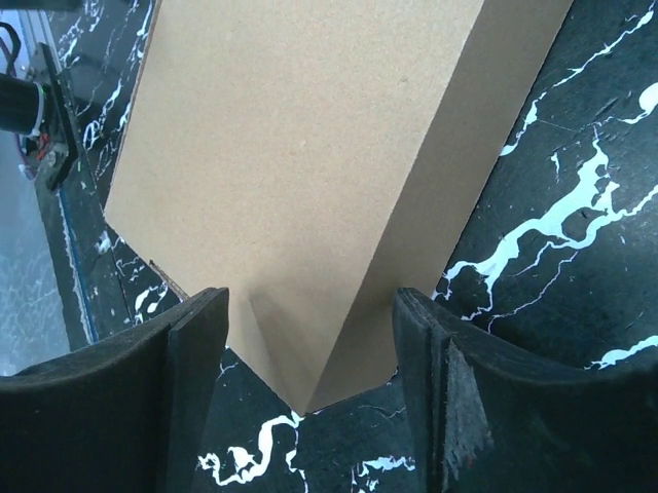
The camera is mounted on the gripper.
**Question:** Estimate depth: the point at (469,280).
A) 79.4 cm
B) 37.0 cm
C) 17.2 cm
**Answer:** C)

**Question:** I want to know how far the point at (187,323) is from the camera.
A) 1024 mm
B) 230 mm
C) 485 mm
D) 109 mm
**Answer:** D)

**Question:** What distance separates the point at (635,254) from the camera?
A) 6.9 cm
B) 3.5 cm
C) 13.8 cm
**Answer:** C)

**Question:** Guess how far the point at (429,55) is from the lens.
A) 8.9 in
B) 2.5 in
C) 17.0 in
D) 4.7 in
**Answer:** D)

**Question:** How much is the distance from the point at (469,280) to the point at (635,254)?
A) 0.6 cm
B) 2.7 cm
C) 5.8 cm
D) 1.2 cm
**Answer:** C)

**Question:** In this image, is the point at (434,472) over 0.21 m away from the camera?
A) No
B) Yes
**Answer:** A)

